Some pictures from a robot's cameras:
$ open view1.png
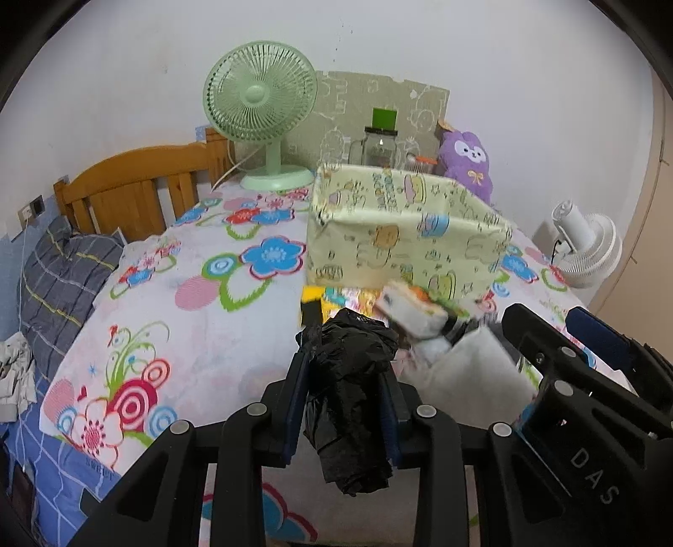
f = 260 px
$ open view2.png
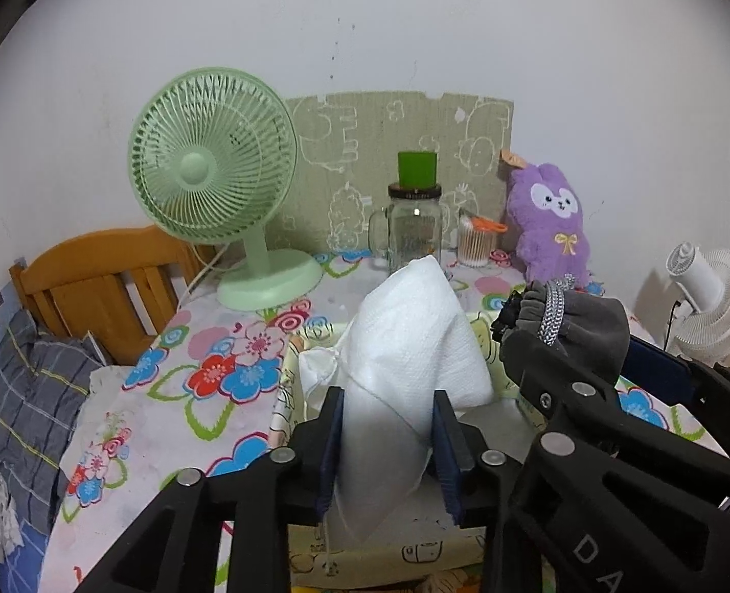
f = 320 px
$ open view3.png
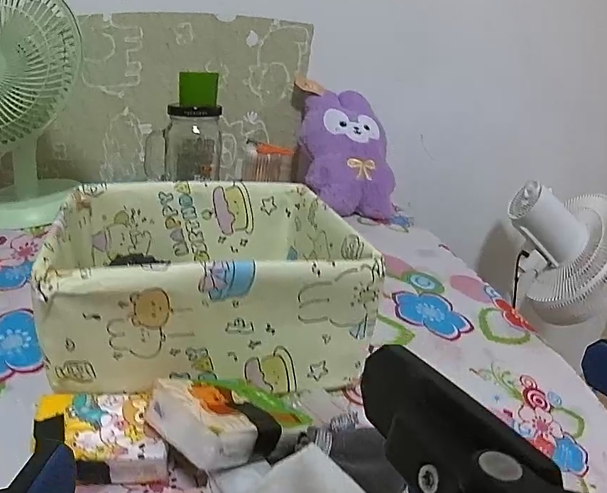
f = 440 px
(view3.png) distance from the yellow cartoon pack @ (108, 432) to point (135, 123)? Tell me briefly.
55.8 cm

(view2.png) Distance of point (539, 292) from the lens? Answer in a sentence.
It's 11.2 cm away.

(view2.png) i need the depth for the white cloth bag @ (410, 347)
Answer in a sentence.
The camera is 10.5 cm from the white cloth bag @ (410, 347).

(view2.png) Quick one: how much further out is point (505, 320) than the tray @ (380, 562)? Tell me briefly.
Something like 4.5 cm.

